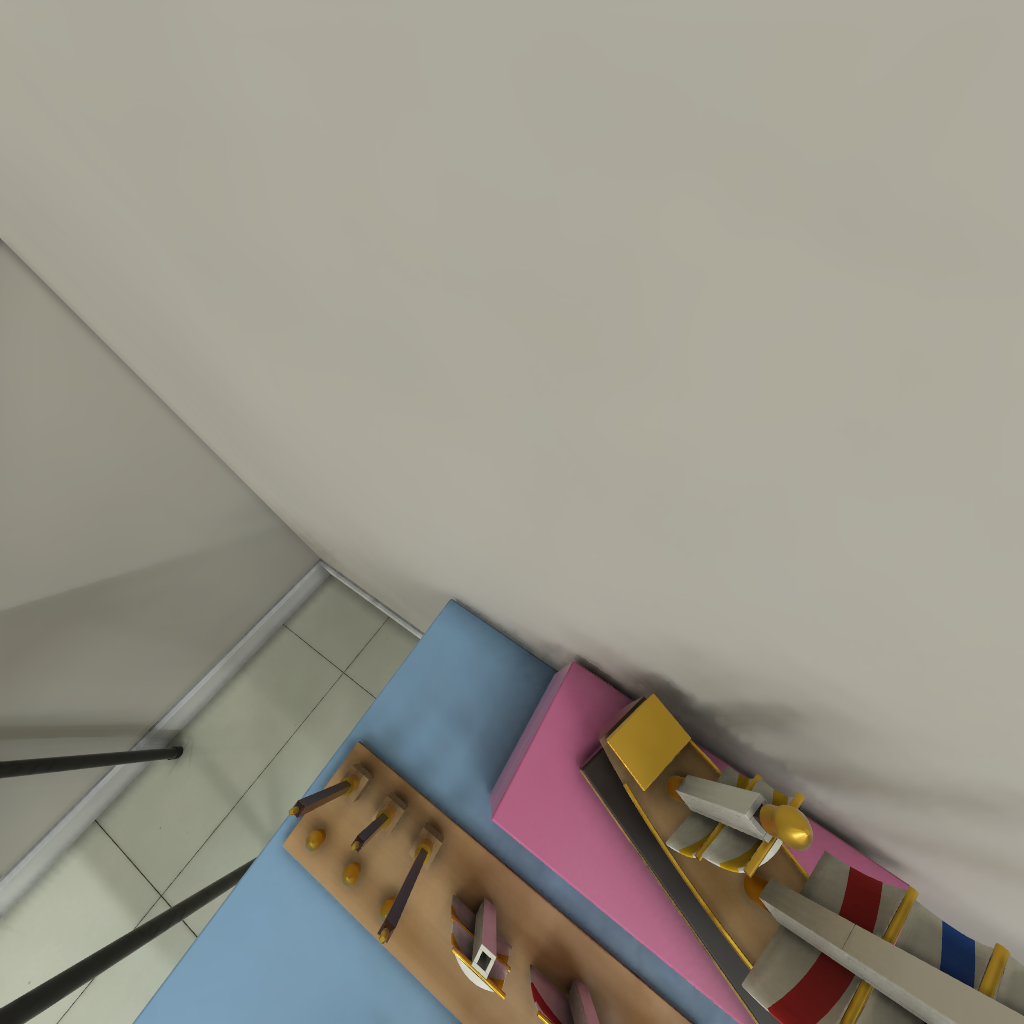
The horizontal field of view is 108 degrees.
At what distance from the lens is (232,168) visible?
139 mm

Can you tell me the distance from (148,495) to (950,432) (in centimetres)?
98.8

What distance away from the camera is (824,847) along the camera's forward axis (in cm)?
29.6

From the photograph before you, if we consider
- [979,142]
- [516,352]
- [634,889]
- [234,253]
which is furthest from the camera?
[634,889]

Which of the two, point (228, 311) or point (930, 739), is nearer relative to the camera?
point (930, 739)

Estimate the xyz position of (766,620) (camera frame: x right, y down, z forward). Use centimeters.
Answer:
(11.0, 4.7, 16.0)

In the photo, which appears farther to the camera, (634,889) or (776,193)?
(634,889)

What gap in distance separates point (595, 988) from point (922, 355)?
505 mm

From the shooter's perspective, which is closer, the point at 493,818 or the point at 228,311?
the point at 228,311

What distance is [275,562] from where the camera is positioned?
3.529 ft

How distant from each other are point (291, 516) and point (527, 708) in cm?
69.3

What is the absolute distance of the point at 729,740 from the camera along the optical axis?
0.992ft

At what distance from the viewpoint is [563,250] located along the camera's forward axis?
0.095 metres

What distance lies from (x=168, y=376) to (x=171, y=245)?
1.168ft

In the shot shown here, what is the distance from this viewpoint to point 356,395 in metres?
0.219

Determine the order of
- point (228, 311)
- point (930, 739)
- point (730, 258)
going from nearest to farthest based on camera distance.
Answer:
point (730, 258)
point (930, 739)
point (228, 311)

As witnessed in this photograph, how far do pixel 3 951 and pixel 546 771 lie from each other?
1.522 metres

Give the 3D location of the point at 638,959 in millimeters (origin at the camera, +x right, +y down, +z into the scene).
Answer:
(114, 404, 335)

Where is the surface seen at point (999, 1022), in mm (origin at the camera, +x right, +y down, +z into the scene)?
(157, 165, 120)

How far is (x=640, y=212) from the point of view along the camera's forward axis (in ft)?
0.264

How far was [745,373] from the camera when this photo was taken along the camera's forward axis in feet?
0.303

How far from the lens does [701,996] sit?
1.071 ft

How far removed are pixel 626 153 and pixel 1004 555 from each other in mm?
128
